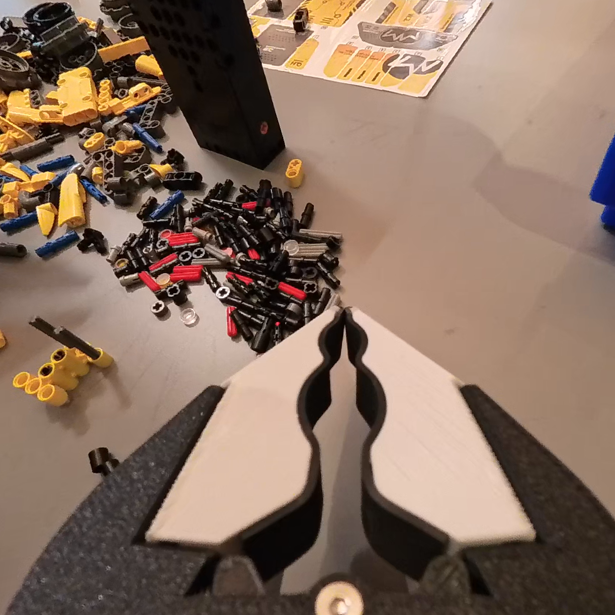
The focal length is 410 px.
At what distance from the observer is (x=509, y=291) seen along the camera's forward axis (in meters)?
0.182

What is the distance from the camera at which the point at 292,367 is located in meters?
0.103

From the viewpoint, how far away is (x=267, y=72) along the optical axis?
328 mm

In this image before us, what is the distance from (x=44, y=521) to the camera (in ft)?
0.555

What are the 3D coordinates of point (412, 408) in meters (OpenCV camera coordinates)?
(0.024, 0.023, 0.086)

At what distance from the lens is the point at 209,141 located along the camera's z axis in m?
0.278

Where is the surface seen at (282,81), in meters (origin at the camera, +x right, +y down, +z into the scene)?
(-0.014, -0.159, 0.316)

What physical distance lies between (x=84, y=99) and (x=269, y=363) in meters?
0.302

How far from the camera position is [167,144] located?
0.301 metres

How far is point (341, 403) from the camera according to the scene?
169mm

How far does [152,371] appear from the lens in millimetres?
200

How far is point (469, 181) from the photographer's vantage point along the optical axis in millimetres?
226

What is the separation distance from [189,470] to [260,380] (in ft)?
0.095

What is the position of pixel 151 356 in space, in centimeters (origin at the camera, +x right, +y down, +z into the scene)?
(-7.4, 2.6, 20.5)

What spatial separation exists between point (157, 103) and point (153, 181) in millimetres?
77

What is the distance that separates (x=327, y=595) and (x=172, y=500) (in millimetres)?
32
